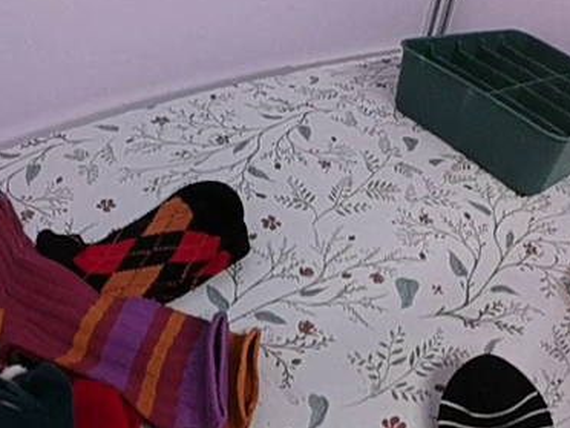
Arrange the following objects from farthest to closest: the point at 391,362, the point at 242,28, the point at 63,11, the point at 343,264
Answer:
the point at 242,28 > the point at 63,11 > the point at 343,264 > the point at 391,362

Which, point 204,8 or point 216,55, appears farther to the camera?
point 216,55

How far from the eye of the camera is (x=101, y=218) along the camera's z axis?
417 mm

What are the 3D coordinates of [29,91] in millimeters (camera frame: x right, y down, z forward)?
(-272, -134, 505)

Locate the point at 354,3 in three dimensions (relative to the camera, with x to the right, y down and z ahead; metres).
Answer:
(0.099, -0.310, 0.724)

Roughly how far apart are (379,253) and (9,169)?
0.353 metres

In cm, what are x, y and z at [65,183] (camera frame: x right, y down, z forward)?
(-20.0, -3.0, 44.8)

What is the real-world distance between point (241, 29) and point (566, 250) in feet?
1.508

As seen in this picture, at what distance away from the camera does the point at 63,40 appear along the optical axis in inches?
19.59

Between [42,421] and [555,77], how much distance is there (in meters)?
0.707

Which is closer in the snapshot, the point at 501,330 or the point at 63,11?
the point at 501,330

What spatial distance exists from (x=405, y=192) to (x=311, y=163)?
96mm

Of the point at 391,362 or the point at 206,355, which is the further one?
the point at 391,362

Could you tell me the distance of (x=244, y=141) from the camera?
0.528 metres

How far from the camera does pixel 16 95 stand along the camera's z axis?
0.497 m

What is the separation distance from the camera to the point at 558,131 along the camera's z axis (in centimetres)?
50.2

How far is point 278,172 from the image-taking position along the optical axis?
49.4 centimetres

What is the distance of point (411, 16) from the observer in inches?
31.95

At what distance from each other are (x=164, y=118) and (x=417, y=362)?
0.364m

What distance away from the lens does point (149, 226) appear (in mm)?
401

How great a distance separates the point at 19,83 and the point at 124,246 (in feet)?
0.823

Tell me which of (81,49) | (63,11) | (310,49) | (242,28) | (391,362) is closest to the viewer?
(391,362)

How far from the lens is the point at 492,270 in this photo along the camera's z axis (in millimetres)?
422
